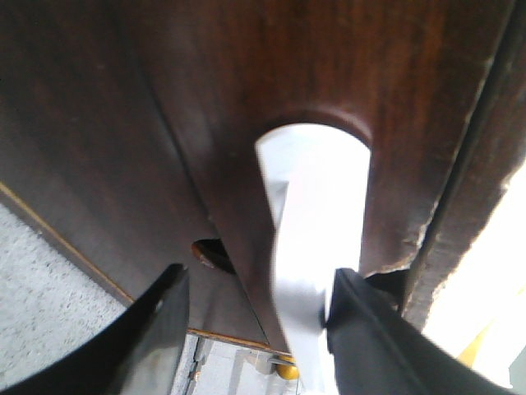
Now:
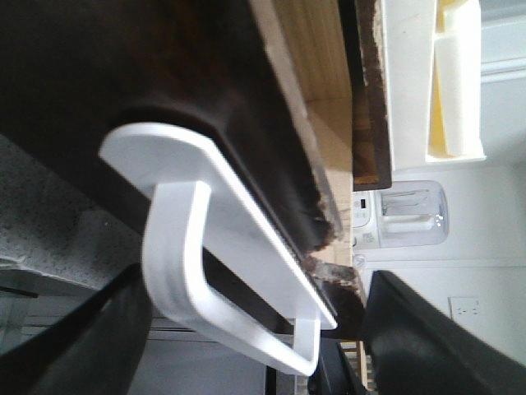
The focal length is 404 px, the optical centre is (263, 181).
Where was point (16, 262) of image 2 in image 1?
out of view
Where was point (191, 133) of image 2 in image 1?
moved
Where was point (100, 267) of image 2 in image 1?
out of view
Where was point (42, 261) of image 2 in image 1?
out of view
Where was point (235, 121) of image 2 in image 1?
moved
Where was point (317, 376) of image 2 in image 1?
out of view
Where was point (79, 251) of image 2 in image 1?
out of view
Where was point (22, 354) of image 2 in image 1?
on the gripper
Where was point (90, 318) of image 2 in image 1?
on the gripper
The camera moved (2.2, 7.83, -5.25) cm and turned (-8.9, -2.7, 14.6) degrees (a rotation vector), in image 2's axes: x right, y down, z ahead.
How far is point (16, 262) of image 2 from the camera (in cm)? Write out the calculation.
Same point in image 1: out of view, so can't triangulate
Depth by eye ≈ 22.7 cm
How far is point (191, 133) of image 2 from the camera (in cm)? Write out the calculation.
Same point in image 1: it moved, so can't triangulate
Depth by eye ≈ 9.1 cm
